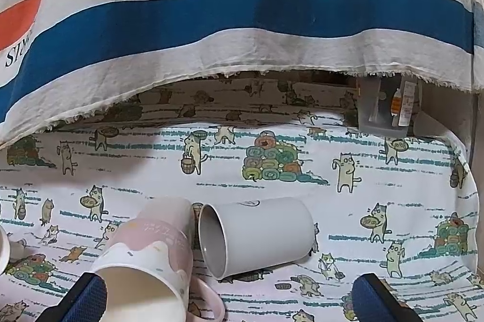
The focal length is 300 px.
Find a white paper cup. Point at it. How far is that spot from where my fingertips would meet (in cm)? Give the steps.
Where the fingertips would meet: pixel (232, 270), depth ≈ 12.9 cm
White paper cup: pixel (244, 237), depth ≈ 28.4 cm
Forward = object depth - fingertip depth = 28.4 - 12.9 = 15.5 cm
Right of the fingertips ≈ 1.3 cm
Down from the fingertips ≈ 1.0 cm
Total distance = √(forward² + right² + down²) = √(15.5² + 1.3² + 1.0²) = 15.6 cm
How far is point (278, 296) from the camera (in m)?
0.282
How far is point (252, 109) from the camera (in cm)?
45.5
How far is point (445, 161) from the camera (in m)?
0.347
